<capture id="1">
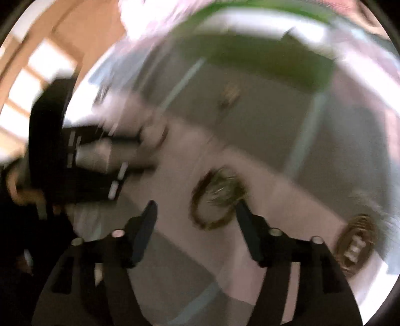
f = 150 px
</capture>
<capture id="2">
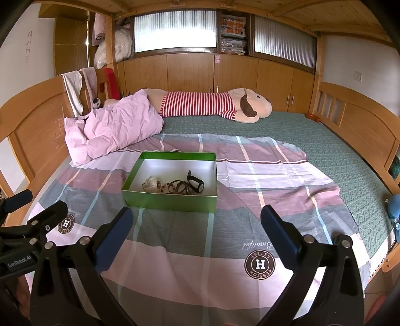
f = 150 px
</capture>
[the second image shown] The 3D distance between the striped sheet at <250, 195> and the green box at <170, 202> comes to 254 millimetres.
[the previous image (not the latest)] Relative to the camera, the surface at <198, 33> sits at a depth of 182 millimetres.
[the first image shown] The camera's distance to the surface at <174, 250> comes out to 157 millimetres.
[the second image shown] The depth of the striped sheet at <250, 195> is 472 millimetres.
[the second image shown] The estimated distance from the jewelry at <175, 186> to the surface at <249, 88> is 1113 millimetres.
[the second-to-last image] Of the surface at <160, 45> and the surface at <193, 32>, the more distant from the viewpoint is the surface at <160, 45>.
